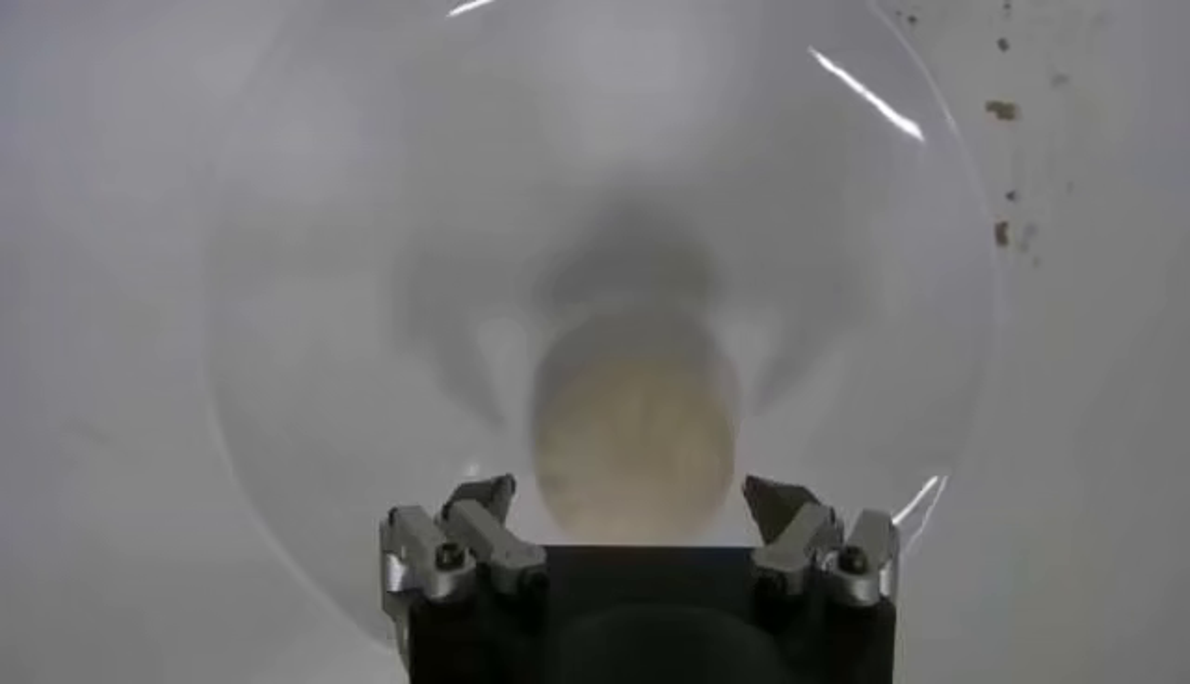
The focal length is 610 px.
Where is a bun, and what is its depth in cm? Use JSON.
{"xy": [636, 441], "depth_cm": 27.1}
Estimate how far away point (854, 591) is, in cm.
14.4
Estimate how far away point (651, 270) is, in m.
0.26
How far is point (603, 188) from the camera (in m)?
0.26
